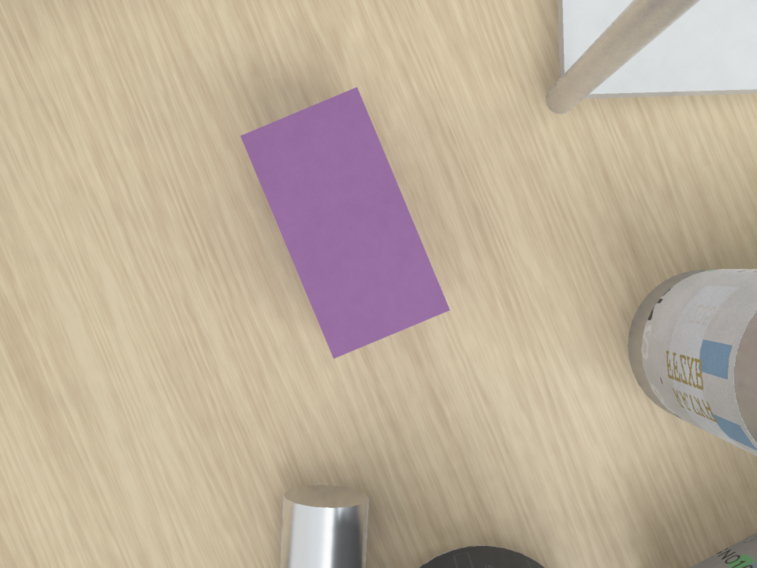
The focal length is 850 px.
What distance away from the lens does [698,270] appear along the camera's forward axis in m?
0.274

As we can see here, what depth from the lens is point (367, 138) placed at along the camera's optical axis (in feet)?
0.756

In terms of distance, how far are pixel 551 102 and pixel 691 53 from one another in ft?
0.156

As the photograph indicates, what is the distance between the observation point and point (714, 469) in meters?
0.282

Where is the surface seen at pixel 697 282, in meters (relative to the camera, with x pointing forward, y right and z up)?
(0.251, 0.094, 0.000)

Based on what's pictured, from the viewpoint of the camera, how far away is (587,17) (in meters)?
0.273

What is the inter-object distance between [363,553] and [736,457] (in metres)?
0.127

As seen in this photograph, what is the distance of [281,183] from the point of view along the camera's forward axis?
23.1cm

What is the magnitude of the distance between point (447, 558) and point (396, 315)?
90mm

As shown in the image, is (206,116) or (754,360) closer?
(754,360)

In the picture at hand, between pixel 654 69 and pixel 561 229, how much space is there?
0.059 meters

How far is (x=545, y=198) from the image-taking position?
28.1cm

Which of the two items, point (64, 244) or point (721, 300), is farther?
point (64, 244)

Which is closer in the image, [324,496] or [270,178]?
[270,178]

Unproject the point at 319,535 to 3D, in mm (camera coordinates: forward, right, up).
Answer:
(256, -18, -75)

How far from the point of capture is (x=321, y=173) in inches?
9.08

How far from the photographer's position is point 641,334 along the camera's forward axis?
0.881 feet
